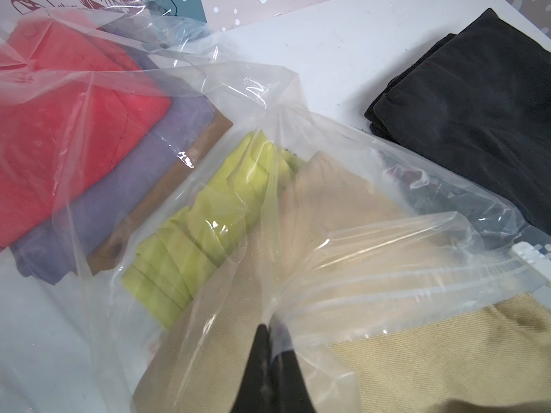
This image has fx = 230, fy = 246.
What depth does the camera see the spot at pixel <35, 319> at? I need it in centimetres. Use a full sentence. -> In camera coordinates, the spot at pixel <35, 319> has a depth of 25 centimetres.
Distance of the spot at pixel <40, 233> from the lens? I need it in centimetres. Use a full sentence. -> Relative to the camera, the spot at pixel <40, 233> sits at a depth of 21 centimetres.
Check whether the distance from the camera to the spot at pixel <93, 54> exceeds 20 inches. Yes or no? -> no
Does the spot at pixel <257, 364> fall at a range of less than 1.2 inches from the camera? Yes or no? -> no
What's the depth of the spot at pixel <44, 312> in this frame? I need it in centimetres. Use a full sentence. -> The z-distance from the camera to the spot at pixel <44, 312> is 25 centimetres.
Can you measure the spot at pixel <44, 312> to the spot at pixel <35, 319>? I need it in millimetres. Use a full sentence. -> Measured in 3D, the distance from the spot at pixel <44, 312> to the spot at pixel <35, 319> is 10 millimetres.
